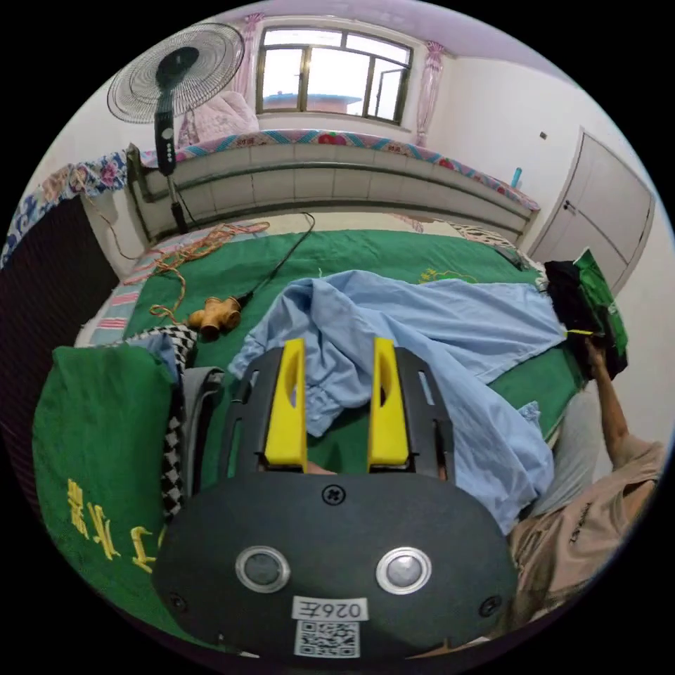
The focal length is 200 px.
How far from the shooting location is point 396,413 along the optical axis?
77 millimetres

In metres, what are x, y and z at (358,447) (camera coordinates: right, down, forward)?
(0.027, 0.157, 0.278)

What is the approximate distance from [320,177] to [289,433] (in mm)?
1319

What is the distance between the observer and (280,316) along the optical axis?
31.3 centimetres

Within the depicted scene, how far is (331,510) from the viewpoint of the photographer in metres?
0.042

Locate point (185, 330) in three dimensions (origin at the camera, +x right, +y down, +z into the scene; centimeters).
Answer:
(-27.6, -2.4, 29.0)

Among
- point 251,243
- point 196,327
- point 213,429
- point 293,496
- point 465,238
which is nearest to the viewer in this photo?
point 293,496

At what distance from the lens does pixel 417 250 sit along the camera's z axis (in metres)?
0.602

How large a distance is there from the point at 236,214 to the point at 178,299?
847mm

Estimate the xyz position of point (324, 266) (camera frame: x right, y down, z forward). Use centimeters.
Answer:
(-4.2, -20.7, 50.6)

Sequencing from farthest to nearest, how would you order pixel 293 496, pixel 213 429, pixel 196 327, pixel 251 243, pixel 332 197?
pixel 332 197
pixel 251 243
pixel 196 327
pixel 213 429
pixel 293 496

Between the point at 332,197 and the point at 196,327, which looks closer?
the point at 196,327

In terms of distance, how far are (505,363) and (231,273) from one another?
729 millimetres

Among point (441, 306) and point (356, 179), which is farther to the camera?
point (356, 179)

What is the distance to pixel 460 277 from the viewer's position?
0.563 metres

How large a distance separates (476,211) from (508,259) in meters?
1.074

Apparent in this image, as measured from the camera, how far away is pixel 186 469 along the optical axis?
0.184m

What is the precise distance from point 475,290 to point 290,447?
0.647 meters

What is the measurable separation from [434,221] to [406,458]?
1130 millimetres

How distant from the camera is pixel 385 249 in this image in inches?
22.51

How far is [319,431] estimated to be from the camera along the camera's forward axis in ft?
0.902

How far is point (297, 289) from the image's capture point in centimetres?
31.9

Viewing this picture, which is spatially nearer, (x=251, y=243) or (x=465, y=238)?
(x=251, y=243)
